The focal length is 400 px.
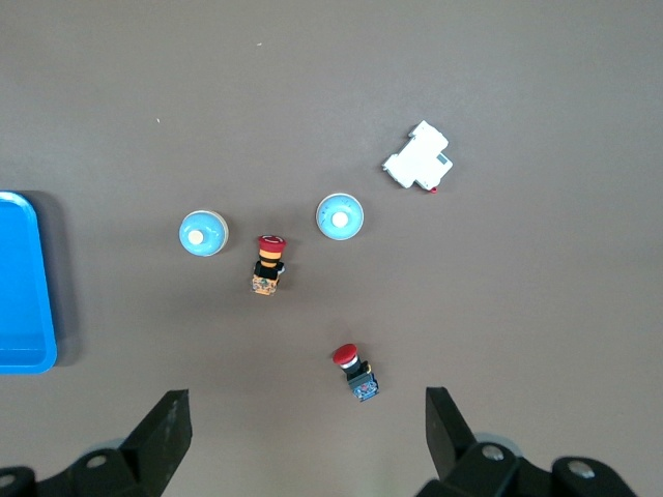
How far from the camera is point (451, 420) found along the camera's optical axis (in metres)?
0.122

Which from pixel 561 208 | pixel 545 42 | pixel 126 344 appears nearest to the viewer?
pixel 545 42

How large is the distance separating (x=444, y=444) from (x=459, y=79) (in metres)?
0.499

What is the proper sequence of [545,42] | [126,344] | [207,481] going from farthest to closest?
[207,481]
[126,344]
[545,42]

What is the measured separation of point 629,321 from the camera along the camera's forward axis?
1.891 feet

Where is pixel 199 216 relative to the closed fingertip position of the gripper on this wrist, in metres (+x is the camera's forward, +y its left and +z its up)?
(0.364, 0.167, 0.104)

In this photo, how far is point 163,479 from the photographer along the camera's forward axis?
0.123m

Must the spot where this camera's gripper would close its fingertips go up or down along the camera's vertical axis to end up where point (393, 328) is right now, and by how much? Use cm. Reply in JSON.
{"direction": "down", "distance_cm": 5.5}

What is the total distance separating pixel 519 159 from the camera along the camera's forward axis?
53.4 cm

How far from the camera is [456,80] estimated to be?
1.690 ft

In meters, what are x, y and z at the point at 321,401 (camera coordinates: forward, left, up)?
(0.612, 0.019, -0.231)

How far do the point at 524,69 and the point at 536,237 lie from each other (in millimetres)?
222

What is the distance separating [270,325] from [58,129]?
0.395 meters

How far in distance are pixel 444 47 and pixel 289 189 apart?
272 millimetres

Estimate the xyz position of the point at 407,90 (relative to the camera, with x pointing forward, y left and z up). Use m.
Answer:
(0.519, -0.096, 0.207)

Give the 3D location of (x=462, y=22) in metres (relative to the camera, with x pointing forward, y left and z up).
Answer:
(0.501, -0.162, 0.288)

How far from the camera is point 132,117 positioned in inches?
20.93

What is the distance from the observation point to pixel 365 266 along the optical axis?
56.8 centimetres

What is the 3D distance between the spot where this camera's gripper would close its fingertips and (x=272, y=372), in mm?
464

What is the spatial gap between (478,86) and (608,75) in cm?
16.7

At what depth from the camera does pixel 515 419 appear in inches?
24.07

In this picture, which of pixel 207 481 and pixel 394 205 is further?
pixel 207 481

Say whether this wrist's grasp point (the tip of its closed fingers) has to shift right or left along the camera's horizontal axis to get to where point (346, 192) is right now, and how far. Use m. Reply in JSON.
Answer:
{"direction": "right", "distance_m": 0.028}

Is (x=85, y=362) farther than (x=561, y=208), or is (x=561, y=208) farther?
(x=85, y=362)

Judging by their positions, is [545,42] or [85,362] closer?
[545,42]

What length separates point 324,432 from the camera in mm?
622

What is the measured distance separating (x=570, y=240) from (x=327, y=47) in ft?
1.378
